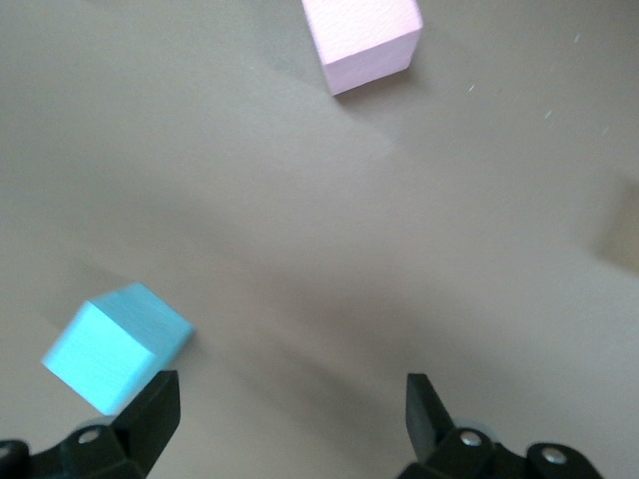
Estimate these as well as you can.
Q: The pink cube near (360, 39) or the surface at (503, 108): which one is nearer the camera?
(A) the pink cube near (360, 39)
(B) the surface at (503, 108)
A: A
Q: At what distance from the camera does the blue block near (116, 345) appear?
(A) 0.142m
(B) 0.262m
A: B
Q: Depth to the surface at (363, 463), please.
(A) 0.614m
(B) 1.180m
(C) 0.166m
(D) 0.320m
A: D
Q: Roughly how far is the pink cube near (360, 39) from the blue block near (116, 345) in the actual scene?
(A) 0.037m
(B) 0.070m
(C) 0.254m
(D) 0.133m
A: C
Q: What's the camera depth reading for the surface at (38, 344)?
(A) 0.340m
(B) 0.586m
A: A
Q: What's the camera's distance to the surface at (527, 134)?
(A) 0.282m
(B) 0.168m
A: A
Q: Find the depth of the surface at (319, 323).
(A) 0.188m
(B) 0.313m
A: B
